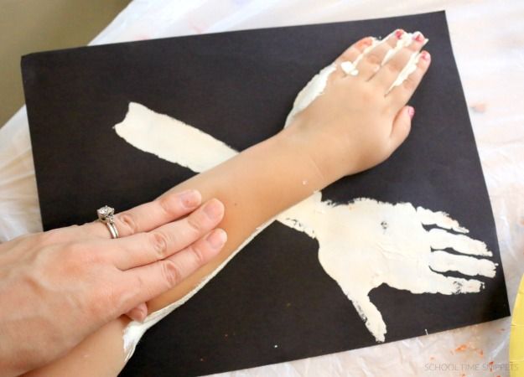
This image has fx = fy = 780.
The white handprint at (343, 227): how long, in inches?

Around 10.4 in, longest side.

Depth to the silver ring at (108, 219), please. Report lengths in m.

Around 0.472 m.

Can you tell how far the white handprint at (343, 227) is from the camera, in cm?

The camera is 52.5 cm from the white handprint at (343, 227).

